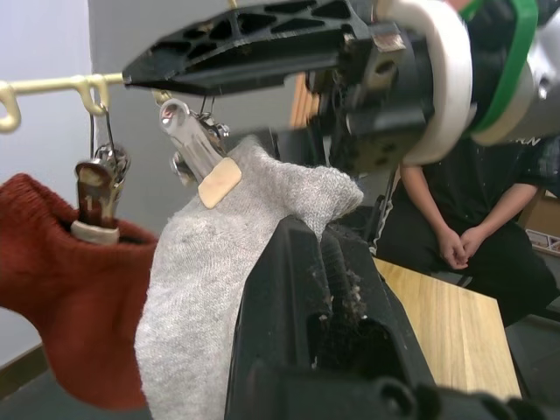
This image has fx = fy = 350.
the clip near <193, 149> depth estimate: 14.6 centimetres
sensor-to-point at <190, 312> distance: 9.6 centimetres
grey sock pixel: <229, 288>
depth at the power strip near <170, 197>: Not found
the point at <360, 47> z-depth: 10.0 centimetres
